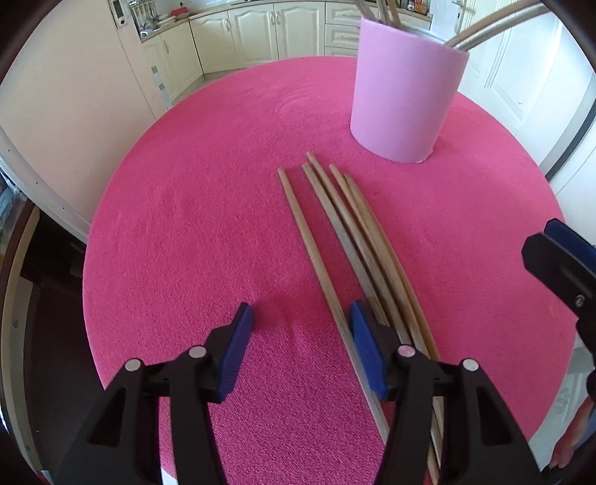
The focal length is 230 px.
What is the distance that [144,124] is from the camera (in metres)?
0.30

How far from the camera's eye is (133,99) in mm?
248

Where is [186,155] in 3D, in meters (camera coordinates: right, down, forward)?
(-0.107, -0.090, 0.185)

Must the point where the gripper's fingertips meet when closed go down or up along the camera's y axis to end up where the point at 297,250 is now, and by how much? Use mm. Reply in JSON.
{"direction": "up", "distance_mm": 35}

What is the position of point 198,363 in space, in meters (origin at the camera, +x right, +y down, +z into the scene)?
(-0.037, 0.041, 0.070)

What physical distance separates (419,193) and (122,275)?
23.9cm

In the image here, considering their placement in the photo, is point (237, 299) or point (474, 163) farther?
point (474, 163)

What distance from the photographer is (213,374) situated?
0.232 ft

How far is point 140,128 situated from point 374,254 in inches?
16.79

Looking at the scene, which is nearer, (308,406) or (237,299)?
(308,406)

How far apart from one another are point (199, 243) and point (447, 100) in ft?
0.67

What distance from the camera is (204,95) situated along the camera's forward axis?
238 mm

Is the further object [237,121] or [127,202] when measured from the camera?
[237,121]

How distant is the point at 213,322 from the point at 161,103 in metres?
0.45

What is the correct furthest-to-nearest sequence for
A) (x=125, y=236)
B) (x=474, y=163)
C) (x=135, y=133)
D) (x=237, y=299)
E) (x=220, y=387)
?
(x=135, y=133), (x=474, y=163), (x=125, y=236), (x=237, y=299), (x=220, y=387)

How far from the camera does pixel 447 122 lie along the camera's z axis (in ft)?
0.67

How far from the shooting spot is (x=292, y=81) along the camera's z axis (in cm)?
23.9

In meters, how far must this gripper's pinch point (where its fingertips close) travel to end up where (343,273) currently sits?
0.03

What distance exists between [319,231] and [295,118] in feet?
0.42

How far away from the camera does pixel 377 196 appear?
0.16 meters

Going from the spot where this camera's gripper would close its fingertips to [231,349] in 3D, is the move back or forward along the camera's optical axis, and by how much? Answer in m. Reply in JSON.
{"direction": "back", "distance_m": 0.046}

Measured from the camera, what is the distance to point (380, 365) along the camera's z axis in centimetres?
7.4

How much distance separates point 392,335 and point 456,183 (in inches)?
6.08

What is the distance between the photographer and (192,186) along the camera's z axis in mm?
167

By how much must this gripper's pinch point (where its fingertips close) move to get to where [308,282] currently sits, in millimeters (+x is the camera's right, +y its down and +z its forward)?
(5, -17, 2)

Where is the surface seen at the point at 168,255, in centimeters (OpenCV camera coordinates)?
(-9.2, 0.3, 14.2)

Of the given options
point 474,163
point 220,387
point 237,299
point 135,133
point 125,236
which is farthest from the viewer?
point 135,133
